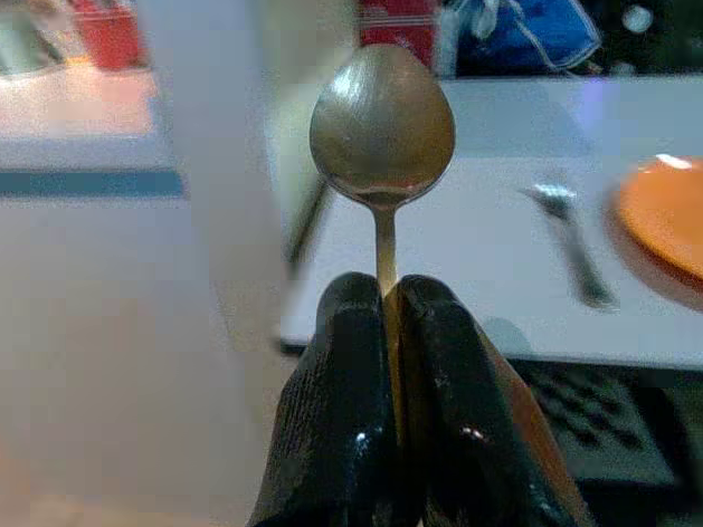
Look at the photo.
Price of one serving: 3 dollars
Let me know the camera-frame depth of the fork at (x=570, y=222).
372 mm
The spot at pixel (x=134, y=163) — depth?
399 mm
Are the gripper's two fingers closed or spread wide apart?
Closed together
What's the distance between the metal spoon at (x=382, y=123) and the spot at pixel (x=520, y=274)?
237 mm
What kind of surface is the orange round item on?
It is on a flat white surface.
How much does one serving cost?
One serving costs 3 dollars.
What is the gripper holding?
The gripper is holding a metal spoon by its handle.
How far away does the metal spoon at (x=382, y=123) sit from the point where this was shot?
119 mm
